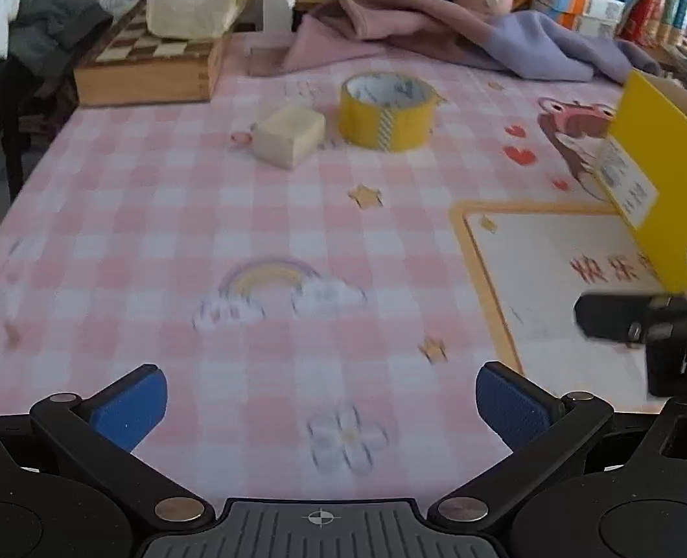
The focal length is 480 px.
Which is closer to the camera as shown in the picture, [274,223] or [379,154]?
[274,223]

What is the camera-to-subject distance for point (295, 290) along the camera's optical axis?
306mm

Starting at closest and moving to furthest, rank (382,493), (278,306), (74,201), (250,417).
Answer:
1. (382,493)
2. (250,417)
3. (278,306)
4. (74,201)

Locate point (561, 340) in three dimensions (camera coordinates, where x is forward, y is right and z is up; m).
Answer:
(0.297, 0.144, -0.042)

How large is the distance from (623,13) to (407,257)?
28.22 inches

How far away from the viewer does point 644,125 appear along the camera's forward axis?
348mm

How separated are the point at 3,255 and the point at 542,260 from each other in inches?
15.98

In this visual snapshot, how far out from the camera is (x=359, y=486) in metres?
0.226

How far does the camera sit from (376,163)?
1.334 ft

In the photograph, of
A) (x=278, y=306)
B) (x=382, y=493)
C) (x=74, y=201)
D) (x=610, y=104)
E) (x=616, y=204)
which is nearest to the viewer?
(x=382, y=493)

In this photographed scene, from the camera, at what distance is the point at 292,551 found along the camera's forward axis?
0.054m

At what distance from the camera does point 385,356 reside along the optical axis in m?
0.279

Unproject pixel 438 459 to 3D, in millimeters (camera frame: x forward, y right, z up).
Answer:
(238, 50, -95)

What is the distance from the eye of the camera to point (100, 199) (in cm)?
34.7

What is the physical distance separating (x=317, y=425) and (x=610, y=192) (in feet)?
1.147

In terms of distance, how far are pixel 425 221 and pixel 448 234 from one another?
20 mm

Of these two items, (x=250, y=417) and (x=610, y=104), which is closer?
(x=250, y=417)

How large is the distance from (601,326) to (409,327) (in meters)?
0.148

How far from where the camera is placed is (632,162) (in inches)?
14.57

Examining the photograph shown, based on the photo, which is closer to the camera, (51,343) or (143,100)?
(51,343)

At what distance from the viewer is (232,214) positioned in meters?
0.348

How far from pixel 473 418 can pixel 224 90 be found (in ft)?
1.333

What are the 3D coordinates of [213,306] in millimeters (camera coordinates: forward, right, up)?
(290, -80, -17)
